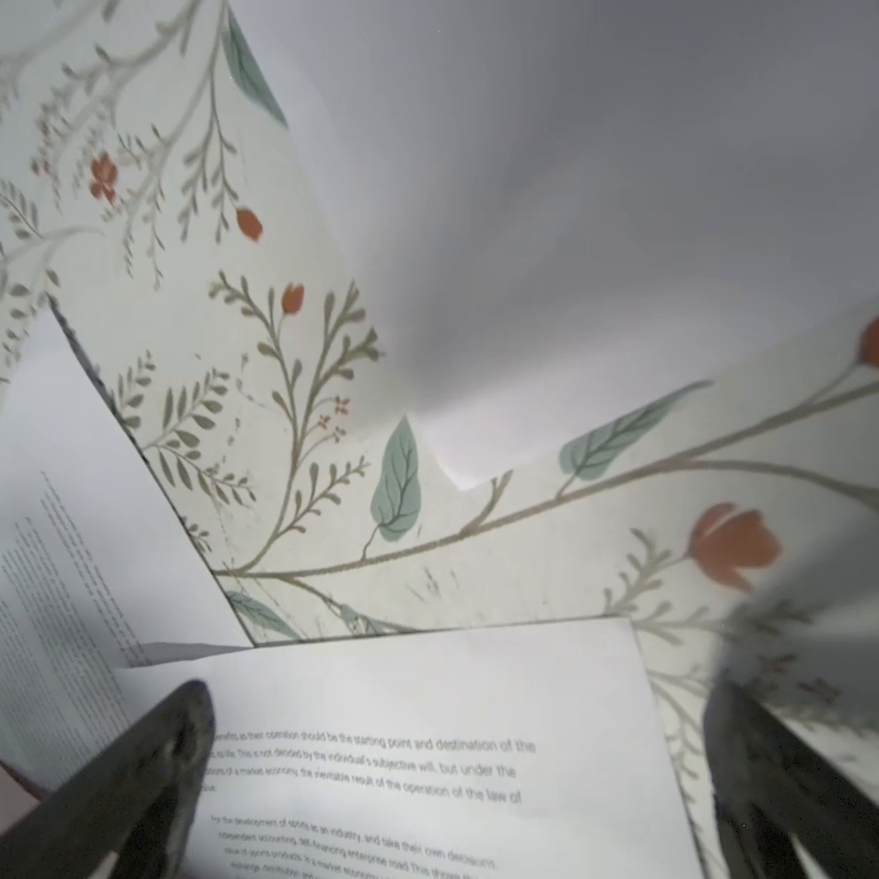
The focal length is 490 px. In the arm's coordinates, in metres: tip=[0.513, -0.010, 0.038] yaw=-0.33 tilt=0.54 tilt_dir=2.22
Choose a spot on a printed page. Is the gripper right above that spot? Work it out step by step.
Printed page: pixel (449, 755)
Where the gripper would land: (509, 629)
Gap right in the image ≈ -0.018 m
Gap up in the image ≈ -0.041 m
Image right, in the arm's axes = (cos(yaw), sin(yaw)) = (cos(-0.33), sin(-0.33)) = (0.946, -0.324)
Image up, in the arm's axes = (-sin(yaw), cos(yaw)) = (0.324, 0.946)
Move = gap right × image right + gap up × image up = -0.018 × (0.946, -0.324) + (-0.041) × (0.324, 0.946) = (-0.030, -0.033) m
New position = tip + move = (0.513, -0.010) + (-0.030, -0.033) = (0.483, -0.043) m
Length of the move = √((-0.030)² + (-0.033)²) = 0.045 m
Lined up (within 0.02 m)? 0.045 ≥ 0.02, so no
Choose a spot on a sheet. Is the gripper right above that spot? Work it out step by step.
Sheet: pixel (614, 187)
Where the gripper would land: (509, 629)
Gap right in the image ≈ 0.020 m
Gap up in the image ≈ 0.092 m
Image right, in the arm's axes = (cos(yaw), sin(yaw)) = (cos(-0.33), sin(-0.33)) = (0.946, -0.324)
Image up, in the arm's axes = (-sin(yaw), cos(yaw)) = (0.324, 0.946)
Move = gap right × image right + gap up × image up = 0.020 × (0.946, -0.324) + 0.092 × (0.324, 0.946) = (0.049, 0.081) m
New position = tip + move = (0.513, -0.010) + (0.049, 0.081) = (0.562, 0.071) m
Length of the move = √(0.049² + 0.081²) = 0.095 m
Lined up (within 0.02 m)? 0.095 ≥ 0.02, so no
